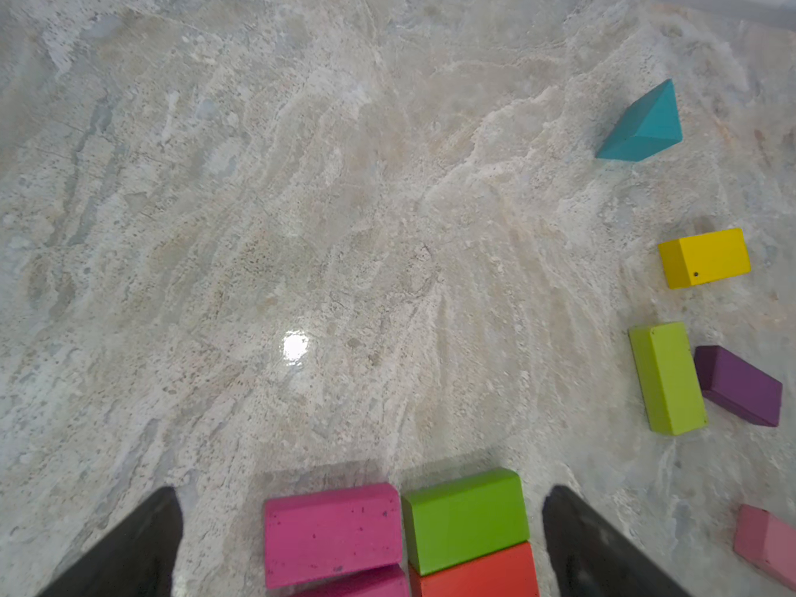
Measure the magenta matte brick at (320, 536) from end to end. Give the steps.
Real span ≈ 6.1 cm
Edges: (264, 544), (401, 525)
Span in pixels = sqrt((401 - 264)^2 + (544 - 525)^2) = 138 px
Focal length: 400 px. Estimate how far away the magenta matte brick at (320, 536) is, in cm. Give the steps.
Depth = focal length * real span / span in pixels = 400 * 6.1 / 138 = 17.7 cm
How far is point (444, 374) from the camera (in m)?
0.21
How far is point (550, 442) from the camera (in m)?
0.23
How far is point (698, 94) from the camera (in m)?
0.31
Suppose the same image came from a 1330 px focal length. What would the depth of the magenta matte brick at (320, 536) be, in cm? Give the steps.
Depth = focal length * real span / span in pixels = 1330 * 6.1 / 138 = 58.8 cm
